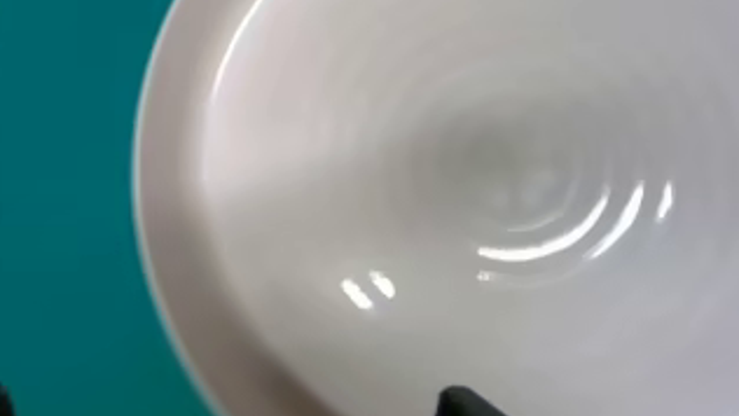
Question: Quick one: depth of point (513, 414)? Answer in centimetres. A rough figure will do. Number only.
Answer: 20

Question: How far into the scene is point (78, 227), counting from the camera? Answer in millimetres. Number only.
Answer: 211

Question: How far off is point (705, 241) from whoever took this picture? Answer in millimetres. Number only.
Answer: 198

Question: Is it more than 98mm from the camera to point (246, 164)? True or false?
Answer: true

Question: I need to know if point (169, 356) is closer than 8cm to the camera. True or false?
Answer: false

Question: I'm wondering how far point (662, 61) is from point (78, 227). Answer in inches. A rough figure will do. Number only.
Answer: 6

